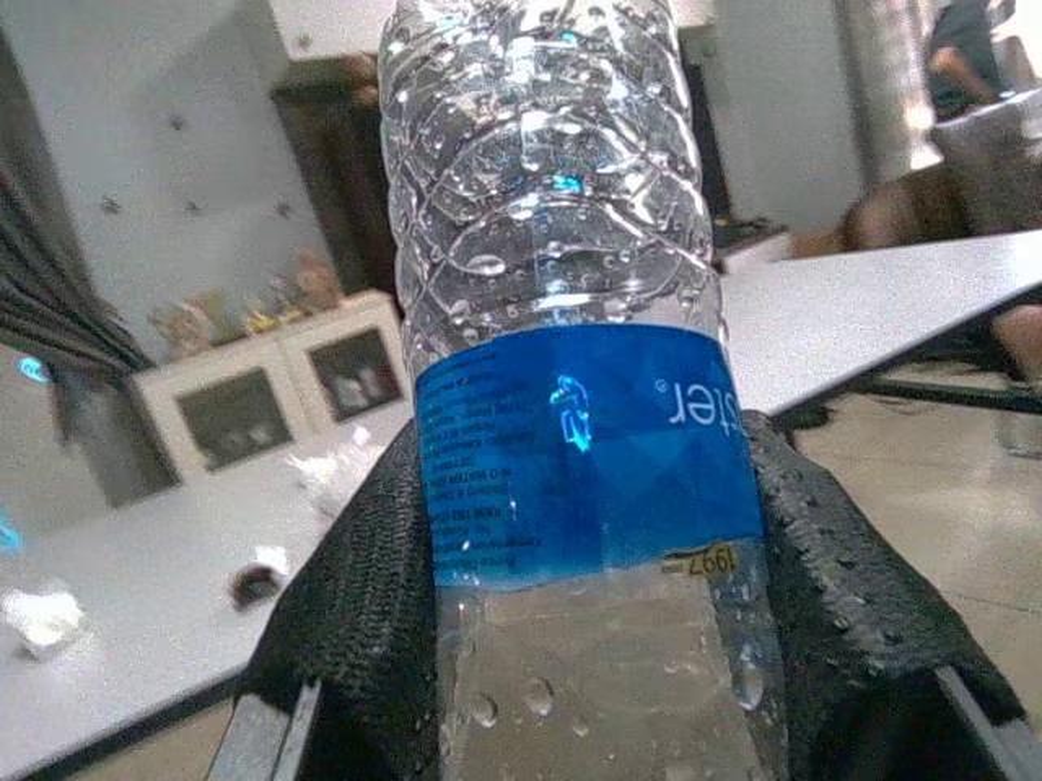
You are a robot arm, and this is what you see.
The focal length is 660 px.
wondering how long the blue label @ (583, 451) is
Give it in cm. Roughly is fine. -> I make the blue label @ (583, 451) about 4 centimeters.
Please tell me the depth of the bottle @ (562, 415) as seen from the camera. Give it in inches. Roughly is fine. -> Looks like 3 inches.
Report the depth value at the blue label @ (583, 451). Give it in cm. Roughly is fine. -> About 7 centimeters.
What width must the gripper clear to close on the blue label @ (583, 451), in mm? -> Around 25 millimeters across.
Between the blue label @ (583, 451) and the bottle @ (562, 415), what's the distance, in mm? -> Estimated: 4 millimeters.
